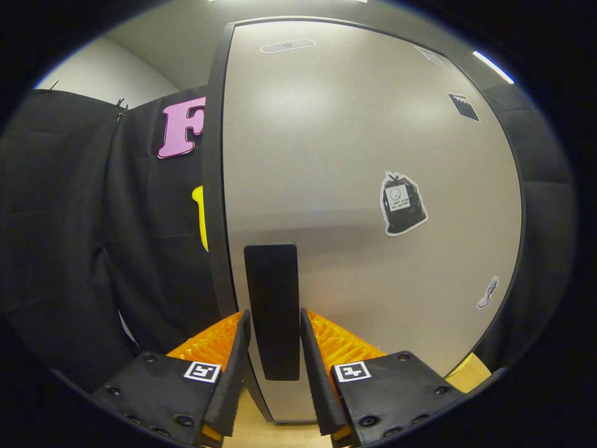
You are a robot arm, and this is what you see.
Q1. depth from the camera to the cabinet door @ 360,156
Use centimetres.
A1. Approximately 13.3 centimetres.

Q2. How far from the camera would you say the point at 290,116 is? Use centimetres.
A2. It's about 12.8 centimetres away.

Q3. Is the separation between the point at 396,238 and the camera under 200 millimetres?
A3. yes

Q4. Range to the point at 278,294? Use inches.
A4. Depth: 4.7 inches.

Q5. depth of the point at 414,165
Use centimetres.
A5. Approximately 13.6 centimetres.

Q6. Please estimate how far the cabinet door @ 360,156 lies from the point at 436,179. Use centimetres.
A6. Around 7.6 centimetres.

